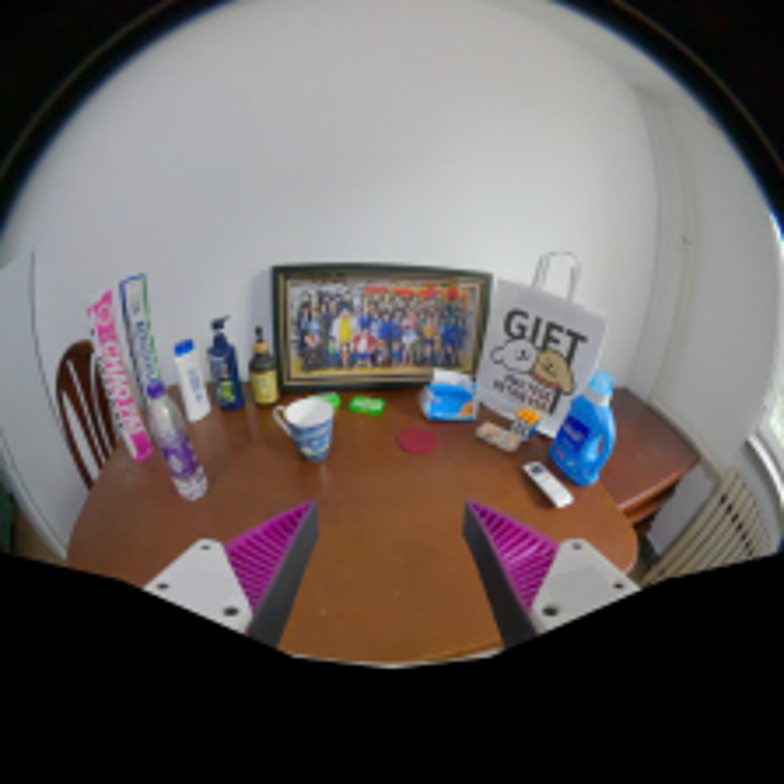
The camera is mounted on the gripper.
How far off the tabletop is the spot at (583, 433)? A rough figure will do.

approximately 11 cm

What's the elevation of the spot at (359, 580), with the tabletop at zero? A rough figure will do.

approximately 0 cm

